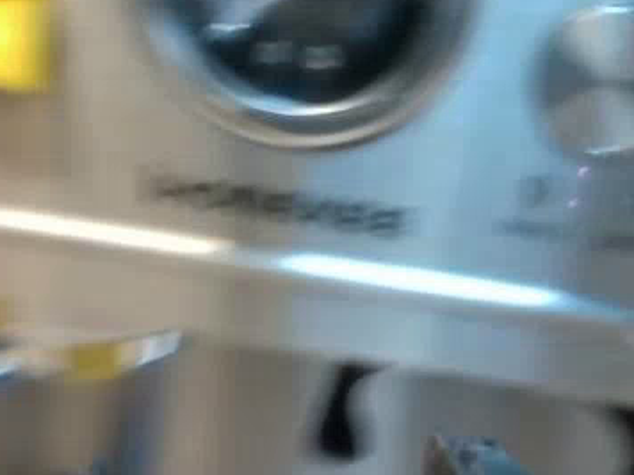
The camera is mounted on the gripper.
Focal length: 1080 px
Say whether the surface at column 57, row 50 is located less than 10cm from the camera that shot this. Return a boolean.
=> false
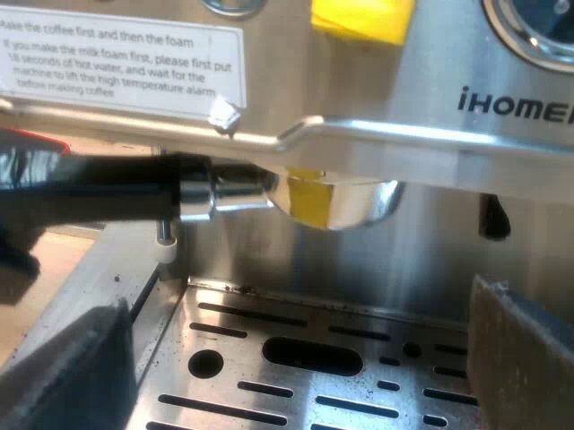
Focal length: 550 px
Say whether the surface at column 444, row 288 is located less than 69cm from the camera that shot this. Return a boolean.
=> true
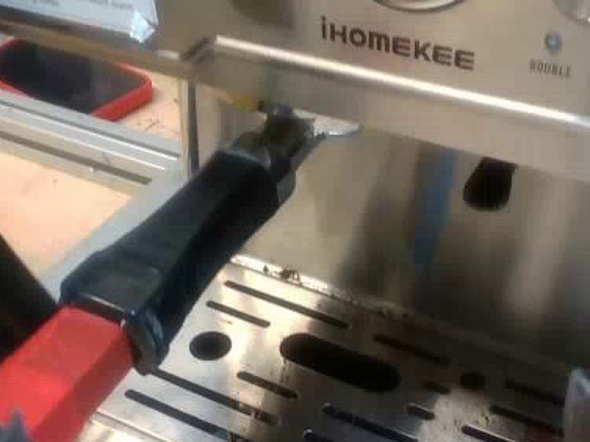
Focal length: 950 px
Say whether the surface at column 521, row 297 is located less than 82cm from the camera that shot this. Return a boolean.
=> true
